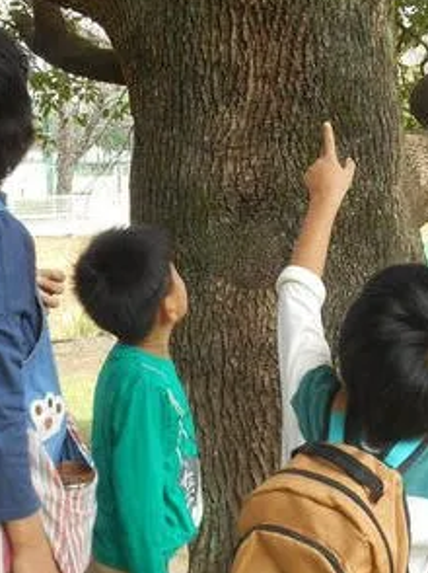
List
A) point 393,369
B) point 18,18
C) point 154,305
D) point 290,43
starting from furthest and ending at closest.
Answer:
point 18,18
point 290,43
point 154,305
point 393,369

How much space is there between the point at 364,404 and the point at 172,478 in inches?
26.9

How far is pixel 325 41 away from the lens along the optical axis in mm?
3531

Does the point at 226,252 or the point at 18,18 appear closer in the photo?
the point at 226,252

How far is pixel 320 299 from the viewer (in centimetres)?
261

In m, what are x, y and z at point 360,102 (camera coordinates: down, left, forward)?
(-0.49, -0.39, 3.56)

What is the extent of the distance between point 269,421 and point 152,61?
40.8 inches

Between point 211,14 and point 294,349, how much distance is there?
1384 millimetres

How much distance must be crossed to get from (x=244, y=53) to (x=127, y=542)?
4.58ft

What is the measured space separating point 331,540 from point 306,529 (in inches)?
1.7

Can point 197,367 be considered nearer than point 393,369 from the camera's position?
No

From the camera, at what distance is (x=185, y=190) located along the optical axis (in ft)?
11.8

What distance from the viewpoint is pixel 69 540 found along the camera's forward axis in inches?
100

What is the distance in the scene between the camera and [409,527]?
87.9 inches

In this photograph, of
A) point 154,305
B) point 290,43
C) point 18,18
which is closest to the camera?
point 154,305

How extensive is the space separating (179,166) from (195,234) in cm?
19

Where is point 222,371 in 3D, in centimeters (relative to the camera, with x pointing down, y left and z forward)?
(22, -2, 357)

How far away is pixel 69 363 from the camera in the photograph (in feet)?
42.7

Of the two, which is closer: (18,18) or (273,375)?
(273,375)

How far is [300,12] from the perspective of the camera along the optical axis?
3.53 meters

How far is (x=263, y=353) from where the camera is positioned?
11.6ft

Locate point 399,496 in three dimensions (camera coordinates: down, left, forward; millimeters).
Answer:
(326, -291, 2134)

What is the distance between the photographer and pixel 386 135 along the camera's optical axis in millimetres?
3619
